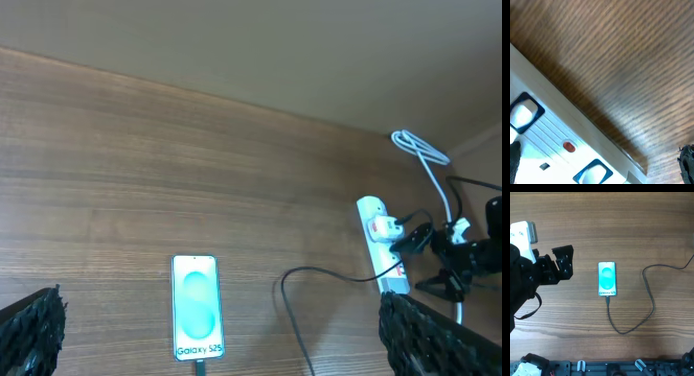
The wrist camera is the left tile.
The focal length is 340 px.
In the gripper's frame, the phone at pixel (198,320) sits relative to its pointing line, up or down, at 307 mm down.
Centering the tool tip on the phone at pixel (198,320) calls for a sideways translation of 44 mm left.
The forward offset of the phone at pixel (198,320) from the gripper's fingertips along the gripper's pointing direction is 277 mm.
